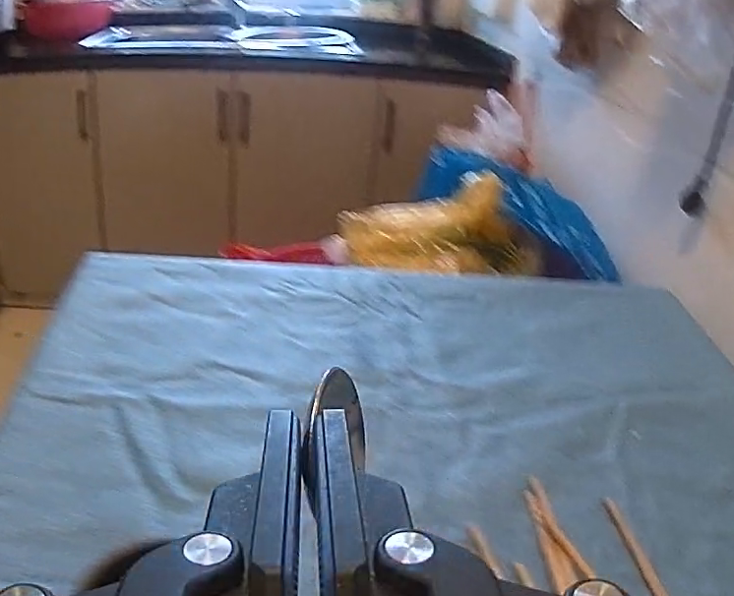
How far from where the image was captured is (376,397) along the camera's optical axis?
48.3 centimetres

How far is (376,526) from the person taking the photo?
0.088 m

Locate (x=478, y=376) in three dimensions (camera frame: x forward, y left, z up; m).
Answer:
(0.525, -0.099, -0.069)

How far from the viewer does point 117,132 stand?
4.663 feet

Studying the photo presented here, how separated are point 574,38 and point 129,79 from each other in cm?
104.2

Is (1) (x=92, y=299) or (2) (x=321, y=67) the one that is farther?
(2) (x=321, y=67)

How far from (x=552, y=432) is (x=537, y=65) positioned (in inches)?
43.14

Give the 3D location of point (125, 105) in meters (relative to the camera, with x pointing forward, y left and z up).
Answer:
(1.384, 0.604, 0.485)

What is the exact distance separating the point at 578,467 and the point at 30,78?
1500mm

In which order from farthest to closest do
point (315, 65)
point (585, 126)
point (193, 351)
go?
point (315, 65), point (585, 126), point (193, 351)

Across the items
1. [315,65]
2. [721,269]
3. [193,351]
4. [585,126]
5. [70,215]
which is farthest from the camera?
[70,215]

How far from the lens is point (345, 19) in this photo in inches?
71.97

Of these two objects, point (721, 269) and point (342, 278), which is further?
point (721, 269)

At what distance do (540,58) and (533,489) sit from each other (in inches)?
45.90

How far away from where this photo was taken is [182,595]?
70 millimetres

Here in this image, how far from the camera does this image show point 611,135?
1026mm

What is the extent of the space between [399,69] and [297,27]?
1.694 feet

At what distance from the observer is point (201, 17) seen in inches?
68.42

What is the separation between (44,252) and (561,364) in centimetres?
153.1

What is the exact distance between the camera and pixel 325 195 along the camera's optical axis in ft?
5.220

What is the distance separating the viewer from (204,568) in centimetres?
7.5

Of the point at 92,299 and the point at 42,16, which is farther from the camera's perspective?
the point at 42,16

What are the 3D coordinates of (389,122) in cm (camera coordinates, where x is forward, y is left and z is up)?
(150.1, -6.1, 44.7)
